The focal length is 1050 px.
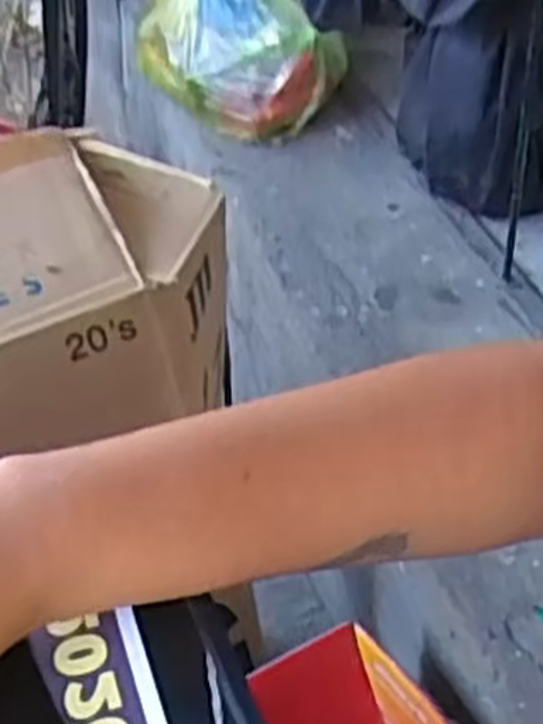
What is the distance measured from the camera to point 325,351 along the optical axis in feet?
3.024

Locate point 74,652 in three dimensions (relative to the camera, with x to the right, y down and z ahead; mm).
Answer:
(-63, 93, 336)

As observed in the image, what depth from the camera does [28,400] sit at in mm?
676

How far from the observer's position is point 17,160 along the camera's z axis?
0.702m

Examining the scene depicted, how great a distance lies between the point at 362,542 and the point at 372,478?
0.023m

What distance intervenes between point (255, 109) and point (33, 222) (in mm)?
510

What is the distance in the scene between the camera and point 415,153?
1.062m

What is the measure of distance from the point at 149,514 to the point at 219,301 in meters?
0.441

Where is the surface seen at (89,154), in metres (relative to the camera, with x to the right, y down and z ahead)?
(-0.115, -0.130, 0.743)

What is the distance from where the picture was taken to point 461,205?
1042mm

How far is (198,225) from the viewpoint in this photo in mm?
743

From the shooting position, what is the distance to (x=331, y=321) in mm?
954

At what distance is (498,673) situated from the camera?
0.681 m

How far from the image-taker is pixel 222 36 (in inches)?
45.41

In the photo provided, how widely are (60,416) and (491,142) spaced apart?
1.619ft

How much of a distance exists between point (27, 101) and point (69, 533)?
3.929 ft

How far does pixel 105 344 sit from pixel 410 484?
357 mm

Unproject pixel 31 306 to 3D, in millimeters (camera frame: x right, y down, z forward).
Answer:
(-139, -29, 662)
